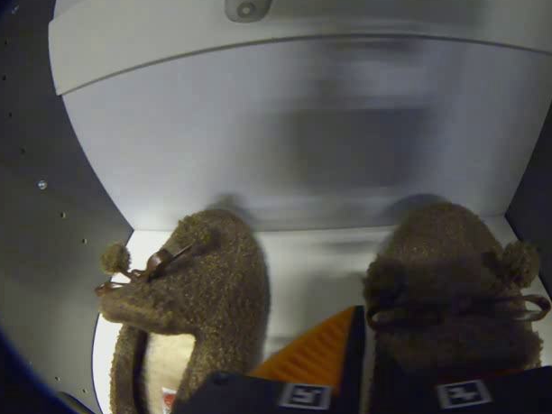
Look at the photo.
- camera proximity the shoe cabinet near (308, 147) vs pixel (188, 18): Pixel (188, 18).
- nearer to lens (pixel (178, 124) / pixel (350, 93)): Pixel (350, 93).
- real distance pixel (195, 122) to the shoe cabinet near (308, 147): 7.4 cm.
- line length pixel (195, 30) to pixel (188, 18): 0.9 cm.
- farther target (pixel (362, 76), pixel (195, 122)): Pixel (195, 122).
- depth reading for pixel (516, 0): 7.4 cm.
